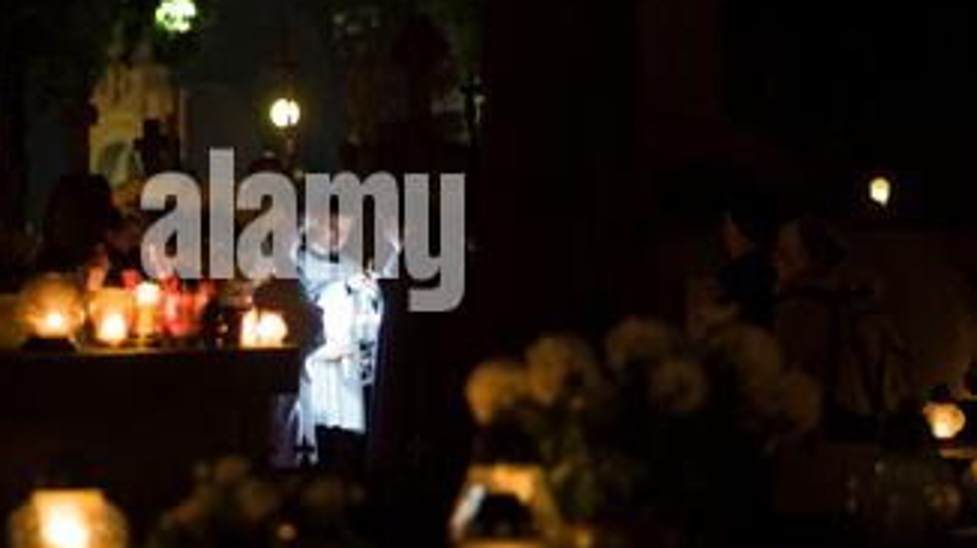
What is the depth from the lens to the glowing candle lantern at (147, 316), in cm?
1806.2
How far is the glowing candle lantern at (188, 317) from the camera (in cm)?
1823.4
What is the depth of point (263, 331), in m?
19.469
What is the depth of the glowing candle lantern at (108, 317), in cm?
1771.9
